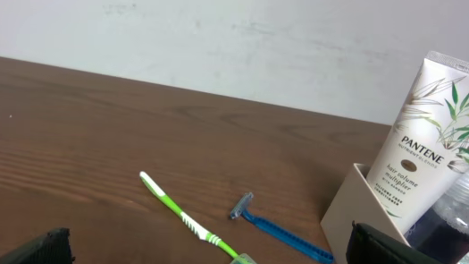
finger-to-blue razor near (294,241) gap = 0.249 m
the white tube near (437,140) L/R of the jaws = Right
fingers to the white tube near (437,140) forward along the tool axis = 0.132 m
